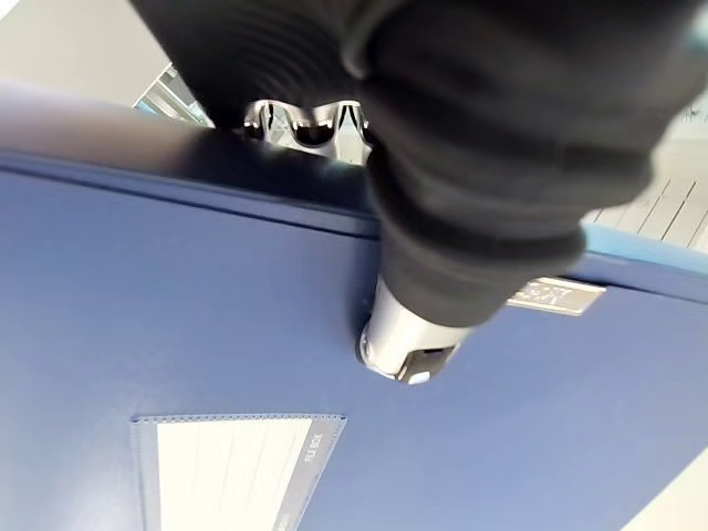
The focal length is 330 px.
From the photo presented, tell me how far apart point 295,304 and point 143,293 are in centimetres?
3.1

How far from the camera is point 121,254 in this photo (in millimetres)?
66

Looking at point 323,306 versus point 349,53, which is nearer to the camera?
point 349,53

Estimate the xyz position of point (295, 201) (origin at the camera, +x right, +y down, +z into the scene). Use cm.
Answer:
(-1.3, -1.4, 6.5)

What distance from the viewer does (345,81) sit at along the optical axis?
0.053 m

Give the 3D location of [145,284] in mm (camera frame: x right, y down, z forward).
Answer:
(-45, 2, 69)

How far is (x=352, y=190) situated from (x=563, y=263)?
1.68 inches

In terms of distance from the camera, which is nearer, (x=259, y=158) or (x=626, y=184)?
(x=626, y=184)

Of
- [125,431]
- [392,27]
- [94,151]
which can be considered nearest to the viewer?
[392,27]

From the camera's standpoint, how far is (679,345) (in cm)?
10.1

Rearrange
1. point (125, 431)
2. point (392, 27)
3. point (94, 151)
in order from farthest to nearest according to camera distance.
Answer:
point (125, 431), point (94, 151), point (392, 27)

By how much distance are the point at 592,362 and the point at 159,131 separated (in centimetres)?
12.6

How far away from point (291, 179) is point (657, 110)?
5.7 centimetres

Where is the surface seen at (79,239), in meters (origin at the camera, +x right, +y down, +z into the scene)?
(-0.054, -0.007, 0.064)

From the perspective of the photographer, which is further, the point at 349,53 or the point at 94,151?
the point at 94,151

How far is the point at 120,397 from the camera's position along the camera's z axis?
3.30 inches

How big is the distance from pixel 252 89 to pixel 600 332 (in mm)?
102

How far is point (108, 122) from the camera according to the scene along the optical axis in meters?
0.070

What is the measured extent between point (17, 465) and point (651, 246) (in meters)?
0.182

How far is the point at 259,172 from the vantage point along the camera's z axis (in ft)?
0.225

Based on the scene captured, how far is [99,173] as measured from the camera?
0.195ft

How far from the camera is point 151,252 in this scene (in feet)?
0.218

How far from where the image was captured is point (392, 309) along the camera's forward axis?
0.065 metres
